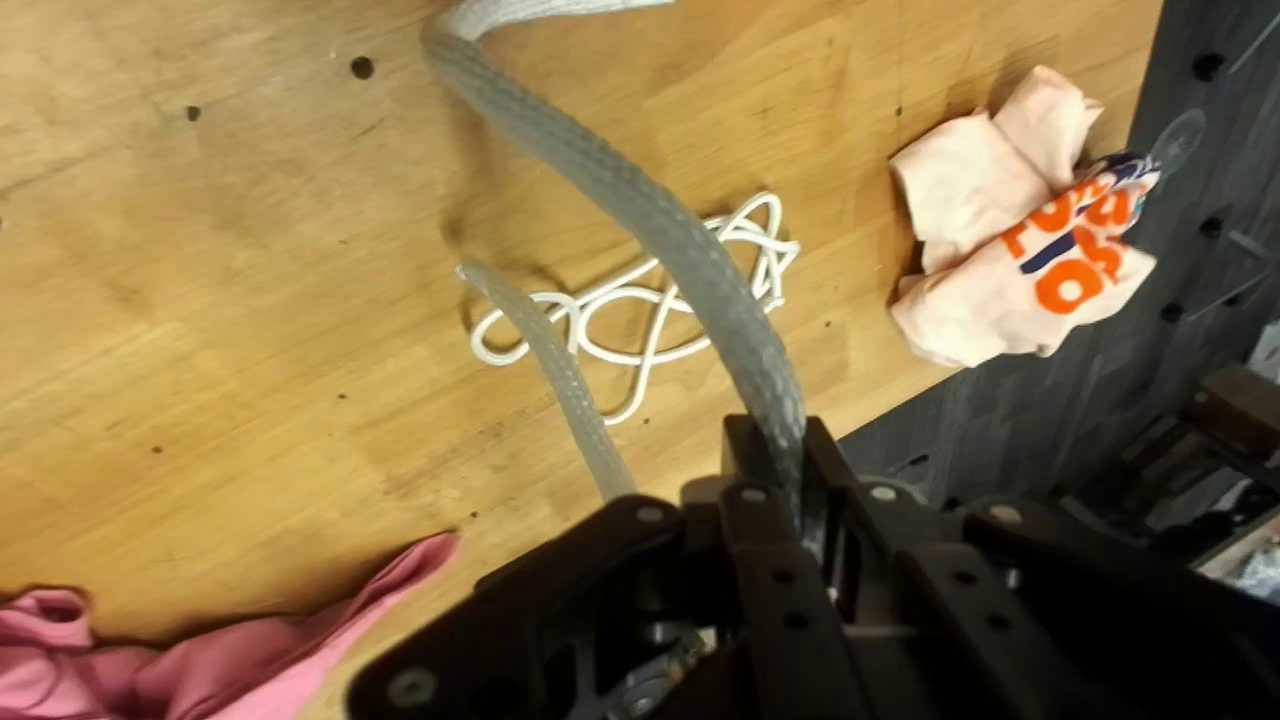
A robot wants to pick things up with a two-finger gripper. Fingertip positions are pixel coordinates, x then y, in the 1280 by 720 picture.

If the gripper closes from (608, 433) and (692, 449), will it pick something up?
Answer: No

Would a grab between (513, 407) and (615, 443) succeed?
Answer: Yes

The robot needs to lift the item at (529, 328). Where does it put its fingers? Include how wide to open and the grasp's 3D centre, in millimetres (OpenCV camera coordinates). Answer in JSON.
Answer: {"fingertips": [[523, 406], [624, 427]], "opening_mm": 50, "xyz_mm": [-26, 21, 291]}

